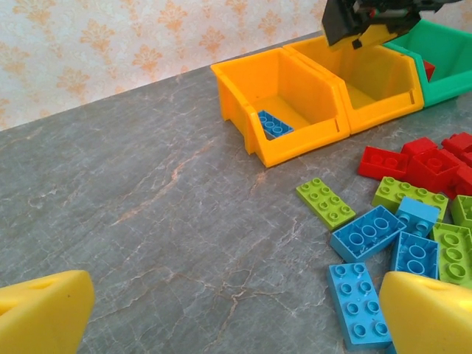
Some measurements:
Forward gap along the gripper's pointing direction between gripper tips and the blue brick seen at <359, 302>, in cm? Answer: approx. 9.7 centimeters
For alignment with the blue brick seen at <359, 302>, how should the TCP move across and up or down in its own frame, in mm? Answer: right: 100 millimeters; down: 120 millimeters
